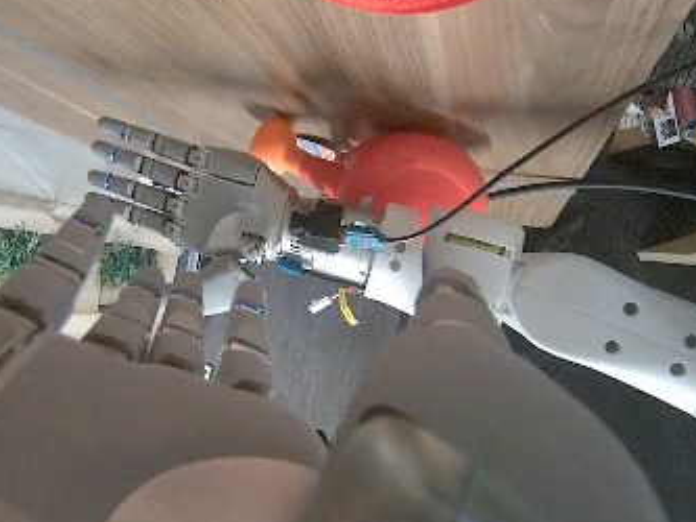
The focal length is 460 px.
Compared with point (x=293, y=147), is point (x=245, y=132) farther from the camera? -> Yes.
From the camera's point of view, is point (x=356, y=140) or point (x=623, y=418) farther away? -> Point (x=623, y=418).
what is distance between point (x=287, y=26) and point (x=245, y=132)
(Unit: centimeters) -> Approx. 25.1 centimeters.
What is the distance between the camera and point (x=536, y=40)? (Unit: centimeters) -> Approx. 28.8 centimeters.
